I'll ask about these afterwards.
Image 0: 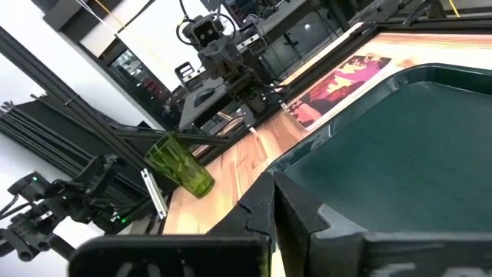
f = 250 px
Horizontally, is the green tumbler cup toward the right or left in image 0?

left

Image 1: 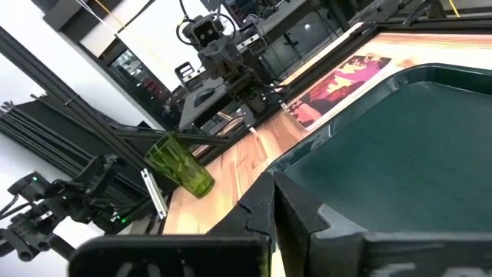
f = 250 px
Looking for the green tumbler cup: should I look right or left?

left

